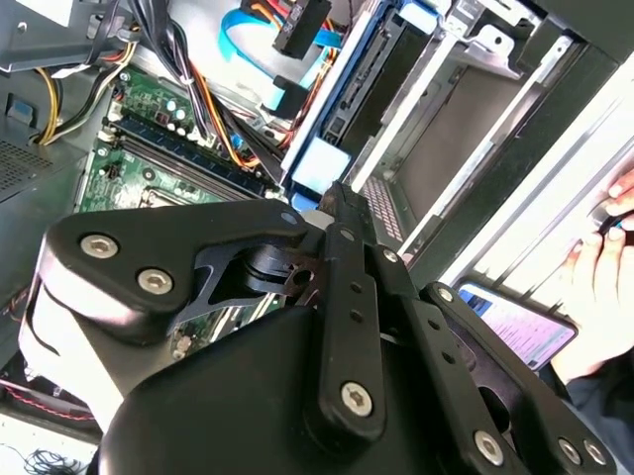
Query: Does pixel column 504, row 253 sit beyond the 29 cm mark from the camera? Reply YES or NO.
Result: YES.
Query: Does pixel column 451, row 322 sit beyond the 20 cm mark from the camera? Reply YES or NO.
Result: NO.
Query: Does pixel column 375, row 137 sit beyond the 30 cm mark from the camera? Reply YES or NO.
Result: NO.
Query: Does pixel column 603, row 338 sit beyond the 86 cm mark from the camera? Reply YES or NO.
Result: NO.
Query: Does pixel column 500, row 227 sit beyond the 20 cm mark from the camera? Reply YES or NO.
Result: YES.
